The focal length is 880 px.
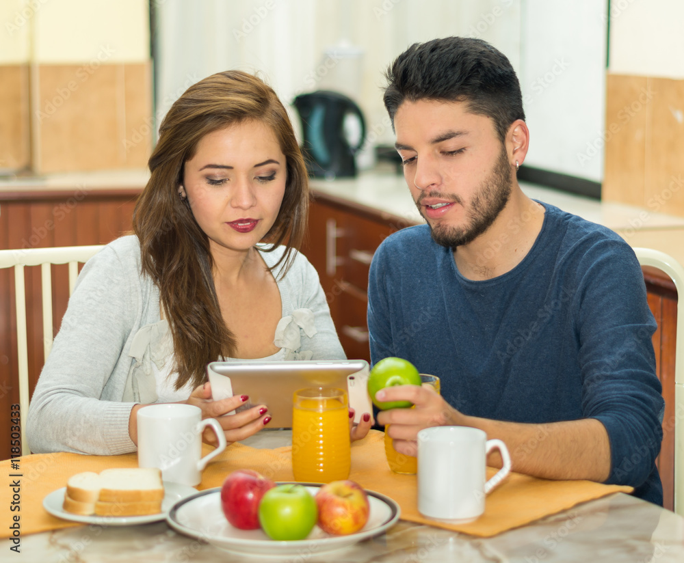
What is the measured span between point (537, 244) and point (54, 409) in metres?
0.80

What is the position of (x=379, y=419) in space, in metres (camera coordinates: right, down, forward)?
(0.05, 0.17, 1.07)

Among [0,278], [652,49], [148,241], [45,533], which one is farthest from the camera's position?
[0,278]

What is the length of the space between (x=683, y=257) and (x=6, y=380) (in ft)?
7.05

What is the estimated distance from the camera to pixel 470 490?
97 cm

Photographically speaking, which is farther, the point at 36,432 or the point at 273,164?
the point at 273,164

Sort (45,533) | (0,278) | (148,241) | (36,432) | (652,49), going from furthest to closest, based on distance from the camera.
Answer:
1. (0,278)
2. (652,49)
3. (148,241)
4. (36,432)
5. (45,533)

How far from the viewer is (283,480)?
1133mm

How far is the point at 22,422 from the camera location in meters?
1.63

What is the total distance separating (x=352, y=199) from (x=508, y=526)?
6.86 ft

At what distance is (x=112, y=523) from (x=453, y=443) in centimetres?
38

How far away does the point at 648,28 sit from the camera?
239cm

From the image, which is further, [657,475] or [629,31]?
[629,31]

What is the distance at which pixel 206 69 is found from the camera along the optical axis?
3592mm

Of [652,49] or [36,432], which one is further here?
[652,49]

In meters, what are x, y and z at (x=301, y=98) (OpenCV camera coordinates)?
(-0.16, -0.71, 3.38)

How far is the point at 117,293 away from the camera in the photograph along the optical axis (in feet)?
4.82

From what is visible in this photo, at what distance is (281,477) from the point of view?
3.76 feet

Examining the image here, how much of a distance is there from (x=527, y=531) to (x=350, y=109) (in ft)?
8.68

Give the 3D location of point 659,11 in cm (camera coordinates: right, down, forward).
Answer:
(84, -72, 233)

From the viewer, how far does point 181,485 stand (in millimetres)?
1063

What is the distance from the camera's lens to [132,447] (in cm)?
122

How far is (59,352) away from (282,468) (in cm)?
42
